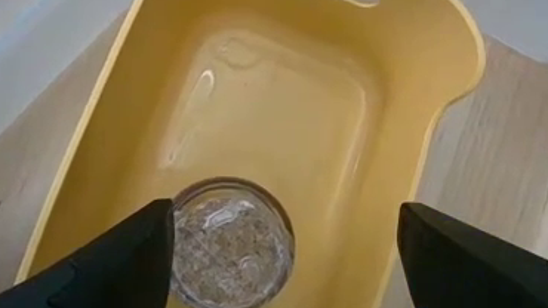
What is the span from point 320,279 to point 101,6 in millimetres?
132

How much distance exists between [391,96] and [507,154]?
0.210ft

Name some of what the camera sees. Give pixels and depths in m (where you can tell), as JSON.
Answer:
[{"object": "clear glass spice jar", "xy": [230, 245]}, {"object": "small yellow tray", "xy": [403, 45], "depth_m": 0.176}]

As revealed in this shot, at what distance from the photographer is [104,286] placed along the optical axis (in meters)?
0.065

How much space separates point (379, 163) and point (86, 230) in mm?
109

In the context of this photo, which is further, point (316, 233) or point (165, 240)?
point (316, 233)

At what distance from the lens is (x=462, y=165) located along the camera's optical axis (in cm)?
21.2

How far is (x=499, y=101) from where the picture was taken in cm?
21.8

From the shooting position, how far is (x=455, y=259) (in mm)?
85

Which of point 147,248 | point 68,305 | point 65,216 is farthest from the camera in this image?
point 65,216

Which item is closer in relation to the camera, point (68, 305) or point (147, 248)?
point (68, 305)

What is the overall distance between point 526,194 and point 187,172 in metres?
0.146

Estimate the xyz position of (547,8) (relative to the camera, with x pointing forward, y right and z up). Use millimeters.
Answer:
(227, 124, 67)

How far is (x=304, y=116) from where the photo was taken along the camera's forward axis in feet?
0.642

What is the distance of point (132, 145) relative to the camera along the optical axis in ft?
0.559

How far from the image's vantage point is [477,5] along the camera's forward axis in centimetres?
22.0

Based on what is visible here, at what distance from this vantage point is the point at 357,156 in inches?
7.75

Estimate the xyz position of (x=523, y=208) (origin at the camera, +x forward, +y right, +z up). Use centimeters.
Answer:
(21.6, 10.6, -2.3)
